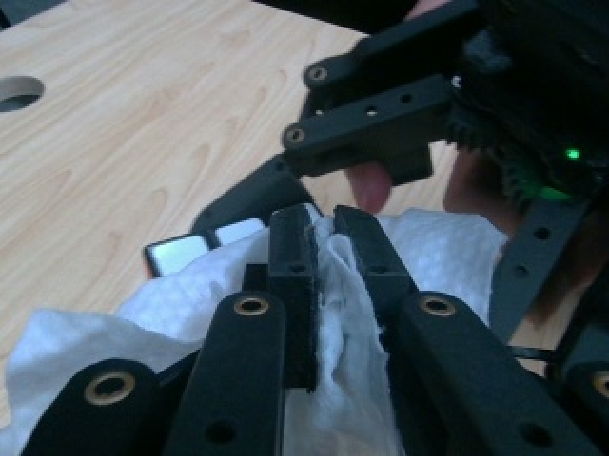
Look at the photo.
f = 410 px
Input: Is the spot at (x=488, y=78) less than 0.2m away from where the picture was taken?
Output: Yes
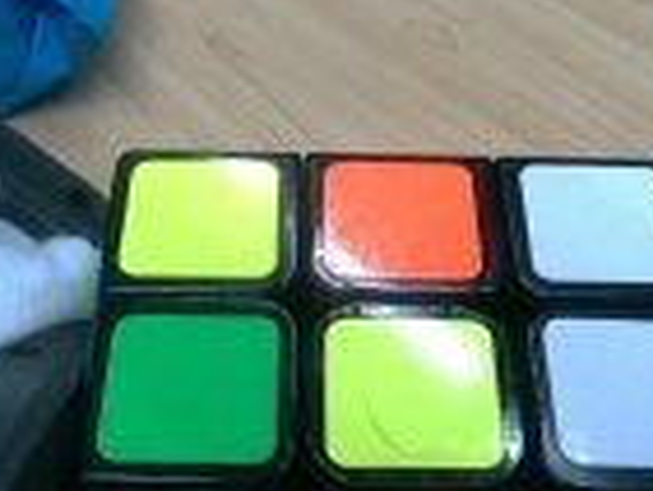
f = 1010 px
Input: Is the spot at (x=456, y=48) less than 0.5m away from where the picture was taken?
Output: Yes
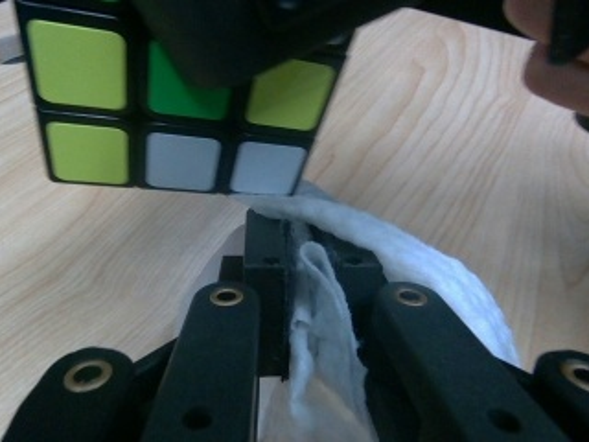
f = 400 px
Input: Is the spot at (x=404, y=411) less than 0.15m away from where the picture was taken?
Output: Yes
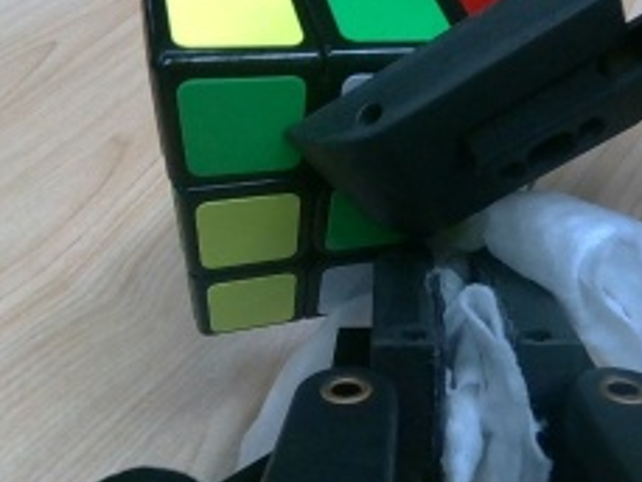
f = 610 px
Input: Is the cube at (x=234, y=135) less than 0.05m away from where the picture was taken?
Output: No
